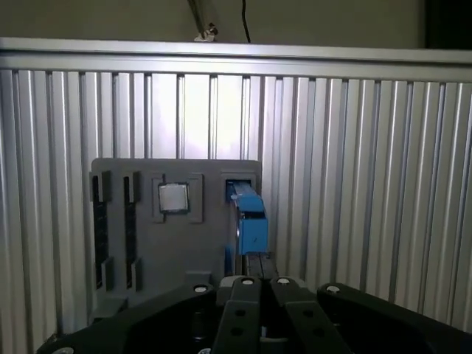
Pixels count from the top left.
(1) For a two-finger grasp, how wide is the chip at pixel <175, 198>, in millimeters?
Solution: The breadth of the chip at pixel <175, 198> is about 33 mm.
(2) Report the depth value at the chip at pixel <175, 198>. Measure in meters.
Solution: The range from the camera to the chip at pixel <175, 198> is 0.345 m.
